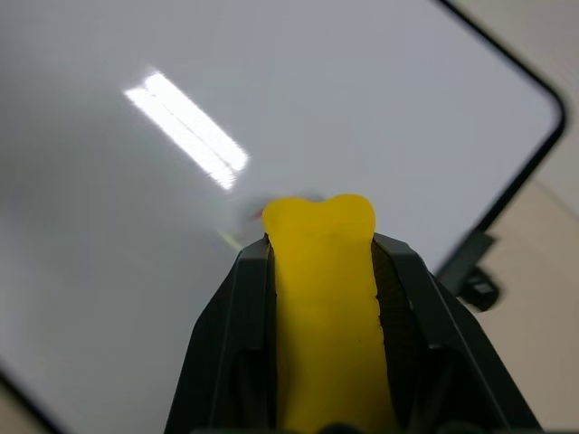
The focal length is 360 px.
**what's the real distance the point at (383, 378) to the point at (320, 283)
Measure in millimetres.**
25 millimetres.

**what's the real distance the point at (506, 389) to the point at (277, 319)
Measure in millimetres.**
45 millimetres.

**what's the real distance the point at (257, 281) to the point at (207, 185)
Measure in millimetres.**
54 millimetres.

